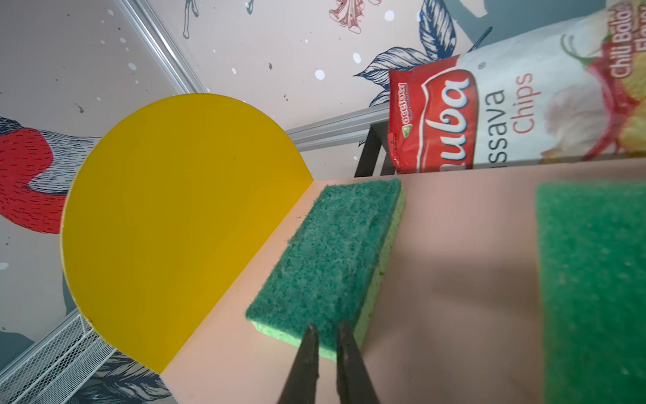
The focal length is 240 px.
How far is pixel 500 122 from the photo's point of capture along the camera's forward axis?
19.6cm

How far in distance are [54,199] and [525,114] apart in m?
0.66

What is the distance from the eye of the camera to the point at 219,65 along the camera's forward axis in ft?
1.56

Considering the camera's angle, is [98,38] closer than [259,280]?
No

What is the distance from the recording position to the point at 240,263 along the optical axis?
208mm

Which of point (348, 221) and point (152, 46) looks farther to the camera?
point (152, 46)

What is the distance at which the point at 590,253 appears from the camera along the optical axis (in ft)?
0.27

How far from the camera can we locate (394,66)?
318 millimetres

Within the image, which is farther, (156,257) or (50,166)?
(50,166)

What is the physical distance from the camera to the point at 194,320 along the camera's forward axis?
0.590 ft

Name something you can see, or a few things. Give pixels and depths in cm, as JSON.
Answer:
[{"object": "dark green sponge", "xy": [330, 260], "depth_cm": 14.2}]

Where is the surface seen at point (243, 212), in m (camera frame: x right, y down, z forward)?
(-0.069, 0.008, 0.209)

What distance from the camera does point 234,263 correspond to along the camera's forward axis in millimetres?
203

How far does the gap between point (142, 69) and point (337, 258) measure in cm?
58.7

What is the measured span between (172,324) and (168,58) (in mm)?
534

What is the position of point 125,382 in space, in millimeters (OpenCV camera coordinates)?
(-390, 333, 485)

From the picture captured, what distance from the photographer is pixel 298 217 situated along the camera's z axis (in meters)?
0.23

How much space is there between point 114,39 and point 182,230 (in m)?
0.51
